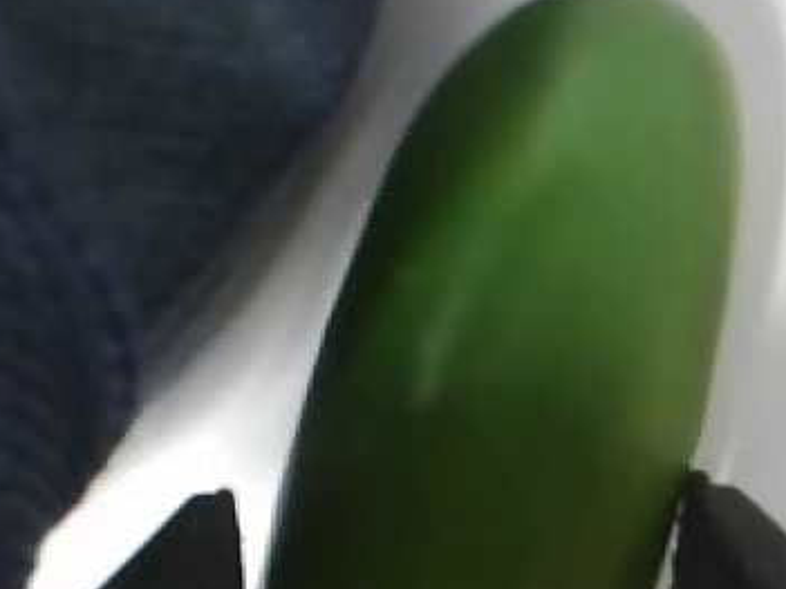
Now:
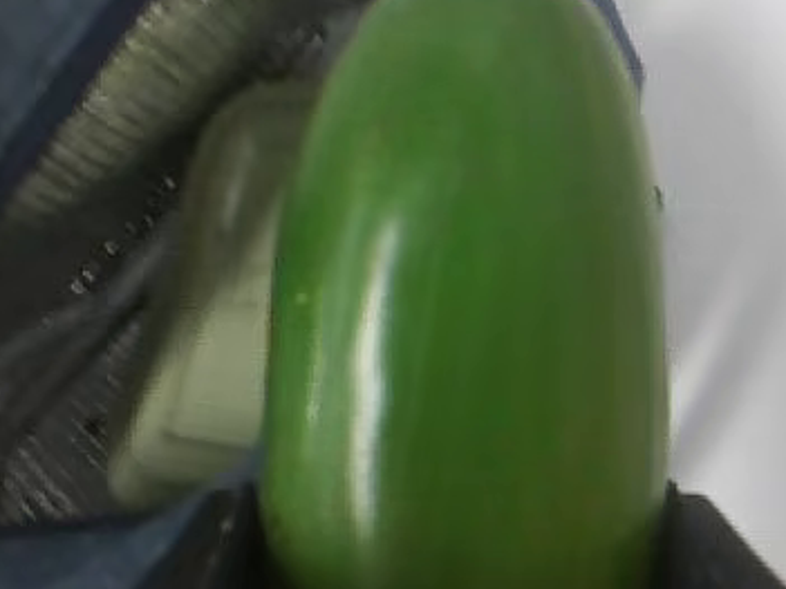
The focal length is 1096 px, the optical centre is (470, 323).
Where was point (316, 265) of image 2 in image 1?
moved
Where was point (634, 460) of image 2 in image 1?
moved
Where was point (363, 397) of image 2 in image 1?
moved
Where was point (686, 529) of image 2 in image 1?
on the gripper
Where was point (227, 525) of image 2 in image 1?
on the gripper
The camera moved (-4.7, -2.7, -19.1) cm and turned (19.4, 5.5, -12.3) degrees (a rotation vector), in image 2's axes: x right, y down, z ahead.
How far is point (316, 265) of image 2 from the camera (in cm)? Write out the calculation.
Match in image 1: it moved, so can't triangulate
Depth: about 10.3 cm
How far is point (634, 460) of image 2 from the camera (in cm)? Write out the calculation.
Match in image 1: it moved, so can't triangulate
Depth: about 10.3 cm
